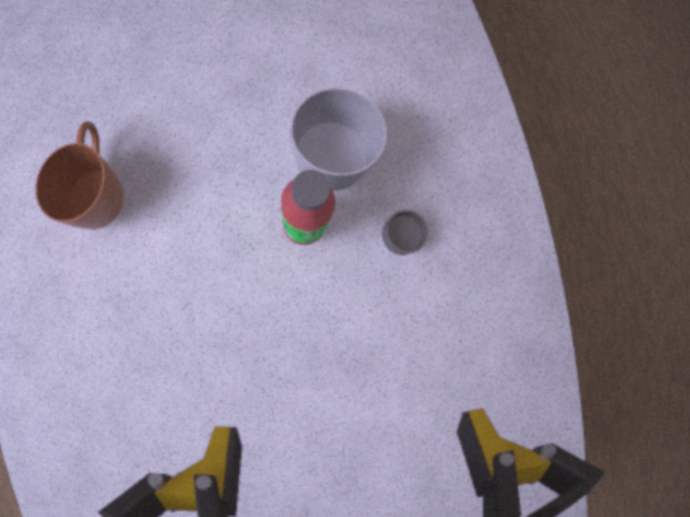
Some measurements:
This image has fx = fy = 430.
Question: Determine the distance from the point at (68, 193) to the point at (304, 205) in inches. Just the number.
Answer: 12.0

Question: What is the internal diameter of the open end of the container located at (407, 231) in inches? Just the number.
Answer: 1.7

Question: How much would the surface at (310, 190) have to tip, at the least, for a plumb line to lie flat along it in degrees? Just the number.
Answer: 90

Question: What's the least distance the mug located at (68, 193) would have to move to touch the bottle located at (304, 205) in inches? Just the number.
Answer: 7.0

